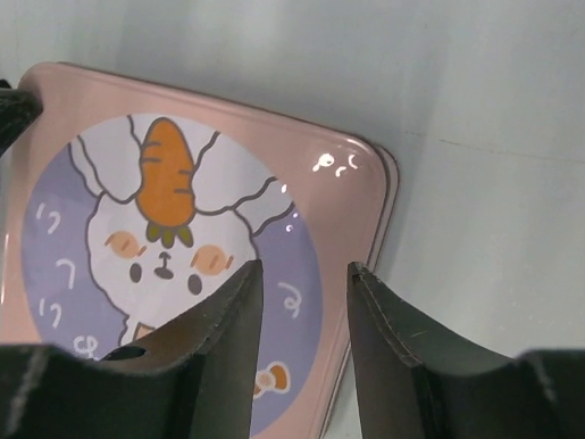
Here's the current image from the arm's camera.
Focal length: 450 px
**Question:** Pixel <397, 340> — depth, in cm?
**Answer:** Approximately 8.1cm

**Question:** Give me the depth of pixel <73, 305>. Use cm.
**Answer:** Approximately 22.4cm

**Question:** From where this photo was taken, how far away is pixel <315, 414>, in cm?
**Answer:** Approximately 18.7cm

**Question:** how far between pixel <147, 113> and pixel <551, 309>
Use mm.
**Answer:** Approximately 209mm

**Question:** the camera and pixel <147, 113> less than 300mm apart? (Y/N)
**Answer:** Y

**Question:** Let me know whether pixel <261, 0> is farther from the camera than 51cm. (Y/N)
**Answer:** N

